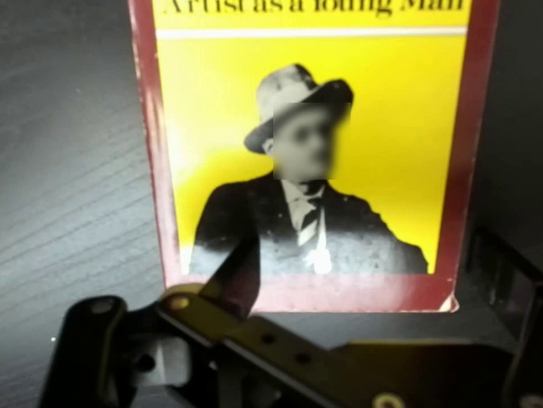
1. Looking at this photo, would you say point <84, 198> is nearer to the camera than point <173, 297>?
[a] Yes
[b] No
b
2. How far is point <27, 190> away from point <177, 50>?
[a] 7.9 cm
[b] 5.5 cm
a
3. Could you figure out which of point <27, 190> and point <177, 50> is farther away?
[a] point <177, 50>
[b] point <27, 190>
b
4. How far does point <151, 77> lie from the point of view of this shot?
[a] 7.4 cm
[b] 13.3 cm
b
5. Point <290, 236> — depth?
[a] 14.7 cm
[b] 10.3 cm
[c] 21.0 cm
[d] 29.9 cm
a
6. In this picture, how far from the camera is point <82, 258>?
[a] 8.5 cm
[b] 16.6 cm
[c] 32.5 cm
b
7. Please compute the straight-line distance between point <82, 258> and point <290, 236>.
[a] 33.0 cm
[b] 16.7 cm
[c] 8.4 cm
c
